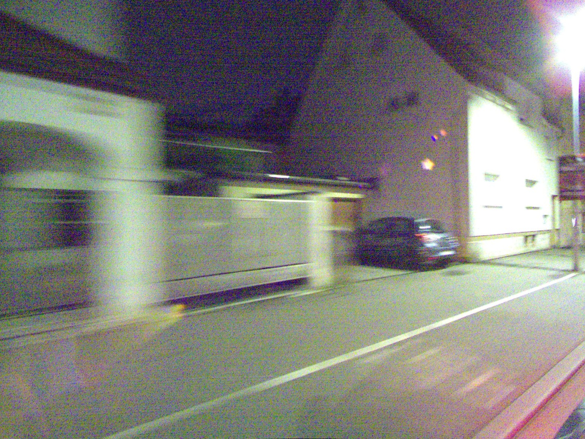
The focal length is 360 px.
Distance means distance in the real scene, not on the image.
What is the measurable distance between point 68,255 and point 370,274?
661 centimetres

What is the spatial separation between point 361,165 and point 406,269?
6.28 metres

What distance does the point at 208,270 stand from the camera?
578cm

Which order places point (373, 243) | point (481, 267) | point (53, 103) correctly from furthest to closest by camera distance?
point (373, 243) → point (481, 267) → point (53, 103)

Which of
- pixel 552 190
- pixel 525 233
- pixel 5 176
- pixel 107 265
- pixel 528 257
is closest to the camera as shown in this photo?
pixel 107 265

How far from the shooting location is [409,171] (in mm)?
13229

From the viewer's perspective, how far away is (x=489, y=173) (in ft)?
41.3

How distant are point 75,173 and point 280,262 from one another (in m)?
3.70

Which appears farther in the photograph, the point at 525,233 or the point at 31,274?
the point at 525,233

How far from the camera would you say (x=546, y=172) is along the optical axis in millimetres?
15585

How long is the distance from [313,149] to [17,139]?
1310 centimetres

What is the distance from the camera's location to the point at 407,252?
33.7 ft

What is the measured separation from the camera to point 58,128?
455 centimetres

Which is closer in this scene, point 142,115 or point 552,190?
point 142,115

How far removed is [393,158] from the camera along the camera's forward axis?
13.8 metres

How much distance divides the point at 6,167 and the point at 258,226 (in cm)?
382

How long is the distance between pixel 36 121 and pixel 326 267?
533cm

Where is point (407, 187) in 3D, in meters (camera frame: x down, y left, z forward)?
(-1.15, -4.27, 13.31)

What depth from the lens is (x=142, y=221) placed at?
16.6 ft

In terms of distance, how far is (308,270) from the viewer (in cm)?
729

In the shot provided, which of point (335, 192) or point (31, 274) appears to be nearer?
point (31, 274)

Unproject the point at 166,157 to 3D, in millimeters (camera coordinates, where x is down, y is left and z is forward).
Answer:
(-1445, 3068, 8956)

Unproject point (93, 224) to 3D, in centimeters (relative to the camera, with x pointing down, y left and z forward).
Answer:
(6, 259, 485)
